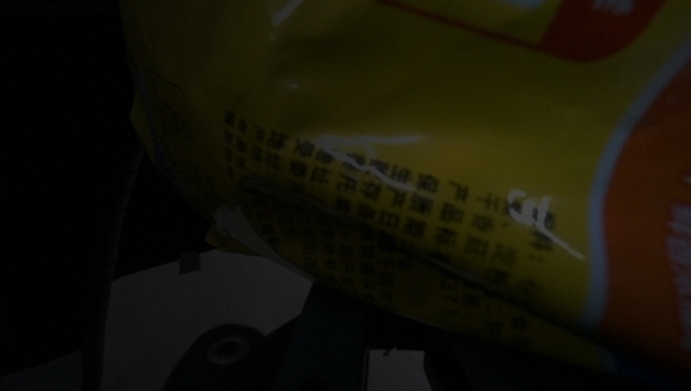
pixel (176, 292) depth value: 353 mm
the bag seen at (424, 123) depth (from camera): 53 mm
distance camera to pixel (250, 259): 406 mm
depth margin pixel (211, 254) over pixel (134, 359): 147 mm
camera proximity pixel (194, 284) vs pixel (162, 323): pixel (162, 323)
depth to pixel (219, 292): 348 mm
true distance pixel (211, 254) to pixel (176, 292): 73 mm
